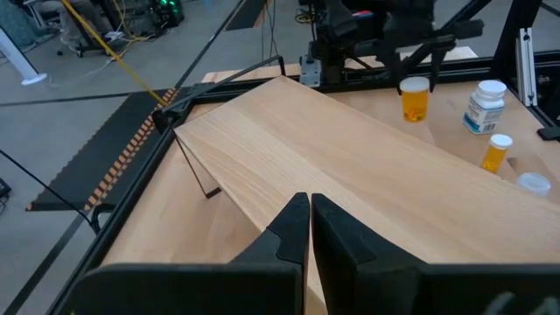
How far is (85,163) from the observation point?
6.757 ft

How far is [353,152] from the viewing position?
0.312 metres

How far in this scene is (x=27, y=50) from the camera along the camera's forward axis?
14.047 feet

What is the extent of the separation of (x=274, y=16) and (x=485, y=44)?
2.455 meters

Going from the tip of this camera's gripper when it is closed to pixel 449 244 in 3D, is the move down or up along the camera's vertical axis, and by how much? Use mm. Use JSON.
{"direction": "down", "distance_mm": 47}

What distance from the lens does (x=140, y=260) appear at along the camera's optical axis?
42.0 cm

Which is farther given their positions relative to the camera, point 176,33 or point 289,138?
point 176,33

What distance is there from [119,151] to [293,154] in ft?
7.088

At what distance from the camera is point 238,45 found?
329.5 centimetres

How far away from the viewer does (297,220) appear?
0.082 m

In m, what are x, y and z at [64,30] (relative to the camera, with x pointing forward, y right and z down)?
(3.833, -2.983, -1.778)

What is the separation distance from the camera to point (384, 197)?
261 mm

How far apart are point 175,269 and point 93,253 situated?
487 millimetres

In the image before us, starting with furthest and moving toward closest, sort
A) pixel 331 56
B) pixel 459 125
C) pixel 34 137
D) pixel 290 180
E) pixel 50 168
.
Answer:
pixel 34 137
pixel 50 168
pixel 331 56
pixel 459 125
pixel 290 180

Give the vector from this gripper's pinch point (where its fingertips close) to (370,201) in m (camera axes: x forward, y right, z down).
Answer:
(0.151, 0.071, 0.019)

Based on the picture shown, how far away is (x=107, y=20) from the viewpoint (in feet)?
13.442

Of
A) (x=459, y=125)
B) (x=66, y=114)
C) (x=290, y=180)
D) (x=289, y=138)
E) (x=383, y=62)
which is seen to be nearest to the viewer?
(x=290, y=180)

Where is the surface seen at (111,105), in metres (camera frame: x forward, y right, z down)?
(2.714, -1.648, -0.528)

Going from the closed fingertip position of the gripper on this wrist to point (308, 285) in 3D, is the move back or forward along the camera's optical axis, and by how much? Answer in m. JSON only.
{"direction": "forward", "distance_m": 0.105}

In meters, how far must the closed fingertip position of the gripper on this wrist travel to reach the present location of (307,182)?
0.182

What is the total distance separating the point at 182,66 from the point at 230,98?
2.750 meters

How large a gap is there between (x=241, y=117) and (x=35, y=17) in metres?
5.191

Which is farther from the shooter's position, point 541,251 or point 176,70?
point 176,70

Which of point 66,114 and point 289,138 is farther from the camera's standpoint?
point 66,114

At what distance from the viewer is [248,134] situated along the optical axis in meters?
0.367

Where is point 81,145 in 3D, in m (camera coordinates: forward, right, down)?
(2.266, -1.619, -0.116)

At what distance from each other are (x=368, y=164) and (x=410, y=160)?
4.2cm
